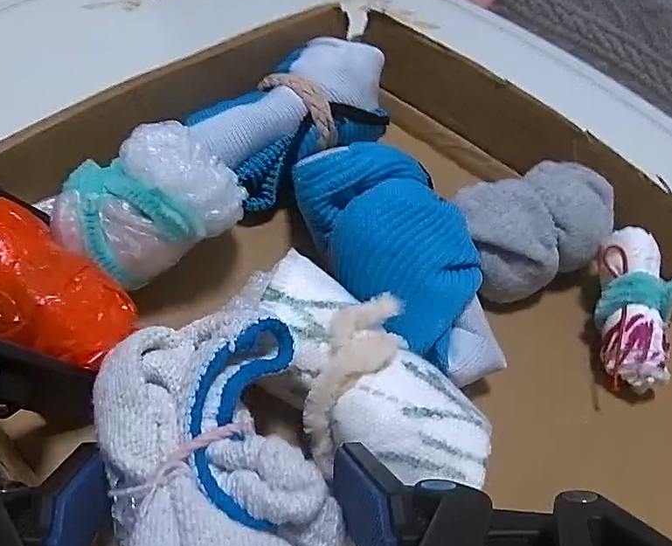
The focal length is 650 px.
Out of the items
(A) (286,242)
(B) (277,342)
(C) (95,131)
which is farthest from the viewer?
(A) (286,242)

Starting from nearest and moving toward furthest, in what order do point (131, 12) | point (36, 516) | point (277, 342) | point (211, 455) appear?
point (36, 516) < point (211, 455) < point (277, 342) < point (131, 12)

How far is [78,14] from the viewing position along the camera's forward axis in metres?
0.369

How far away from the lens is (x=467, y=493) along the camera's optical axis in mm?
100

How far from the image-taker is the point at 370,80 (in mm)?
265

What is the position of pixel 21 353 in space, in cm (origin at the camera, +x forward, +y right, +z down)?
(14.6, -7.7, 2.0)

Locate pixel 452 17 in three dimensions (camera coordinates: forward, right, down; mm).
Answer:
(406, 82, -169)

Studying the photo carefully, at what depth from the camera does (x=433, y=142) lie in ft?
0.973

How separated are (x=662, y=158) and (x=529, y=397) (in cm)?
19.5

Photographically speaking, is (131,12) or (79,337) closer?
(79,337)

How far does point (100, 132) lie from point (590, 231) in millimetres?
185

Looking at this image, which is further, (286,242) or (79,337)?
(286,242)

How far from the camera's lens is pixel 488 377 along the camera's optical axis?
21.8 centimetres

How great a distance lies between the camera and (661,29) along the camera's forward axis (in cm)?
87.6

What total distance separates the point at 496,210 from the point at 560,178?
0.032 meters

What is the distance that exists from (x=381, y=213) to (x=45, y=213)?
116 millimetres

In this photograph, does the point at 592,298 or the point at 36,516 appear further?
the point at 592,298

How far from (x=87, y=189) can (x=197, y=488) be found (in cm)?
10.9

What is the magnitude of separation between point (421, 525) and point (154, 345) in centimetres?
7.8

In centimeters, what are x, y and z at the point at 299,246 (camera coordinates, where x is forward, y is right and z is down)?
(24.7, -1.4, -1.0)

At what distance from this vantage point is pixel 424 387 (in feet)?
0.544

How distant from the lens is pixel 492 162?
28.4 cm

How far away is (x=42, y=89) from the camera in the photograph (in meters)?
0.311
